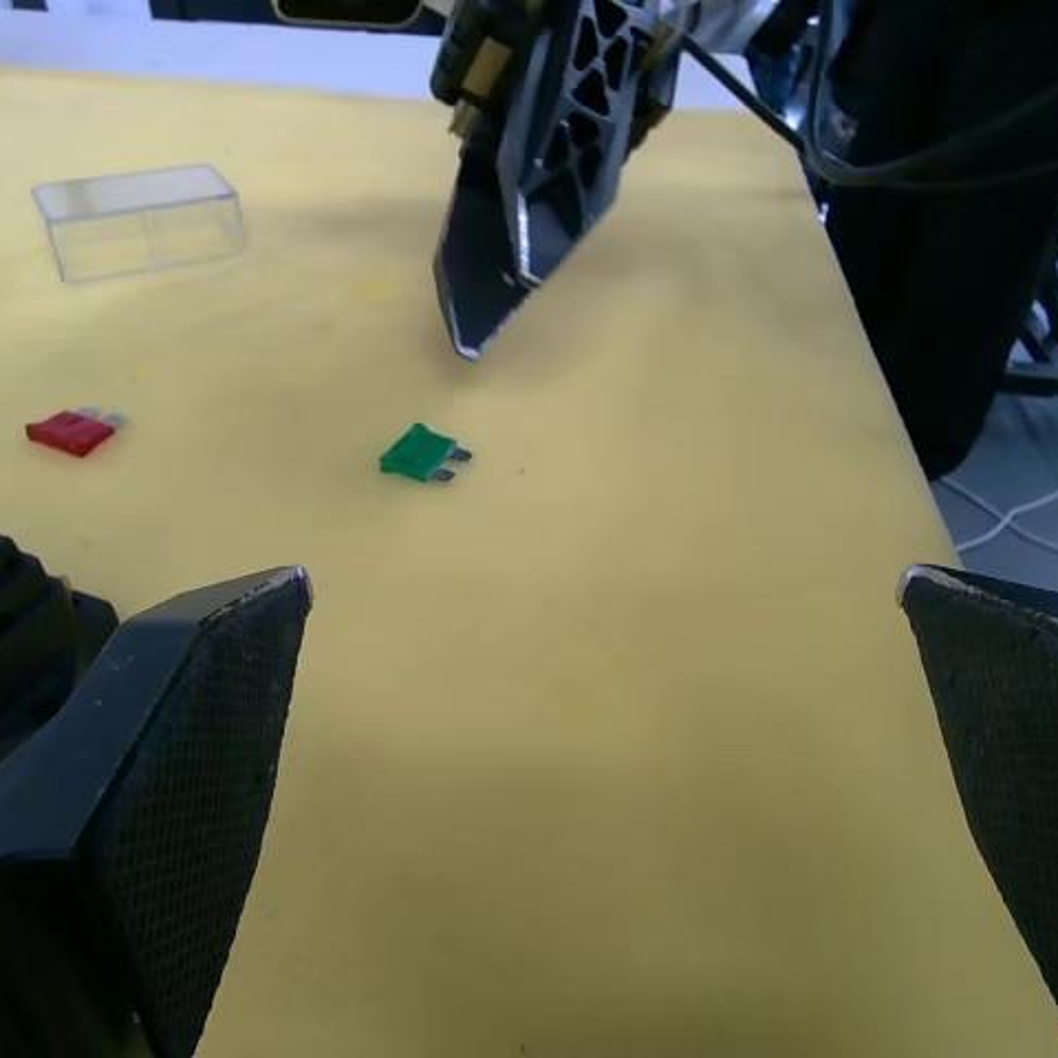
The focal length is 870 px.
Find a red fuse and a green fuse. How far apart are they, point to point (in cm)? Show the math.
Red fuse: at (71, 430), depth ≈ 22.6 cm
Green fuse: at (419, 452), depth ≈ 22.3 cm
Difference in the image plane ≈ 9.1 cm
Depth difference = 22.6 − 22.3 = 0.3 cm
Total distance = √(difference in the image plane² + depth difference²) = √(9.1² + 0.3²) = 9.1 cm
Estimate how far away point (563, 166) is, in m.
0.211
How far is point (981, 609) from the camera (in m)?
0.085
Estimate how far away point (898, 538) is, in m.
0.207
